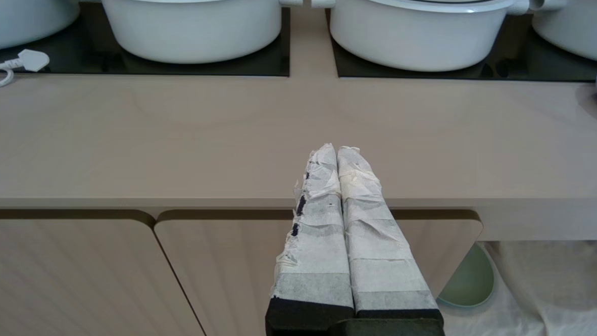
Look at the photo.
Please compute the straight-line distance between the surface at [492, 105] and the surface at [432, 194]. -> Approx. 0.238 metres
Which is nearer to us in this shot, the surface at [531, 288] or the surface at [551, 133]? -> The surface at [551, 133]
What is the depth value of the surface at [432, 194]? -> Approx. 0.368 metres
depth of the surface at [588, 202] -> Approx. 0.371 metres
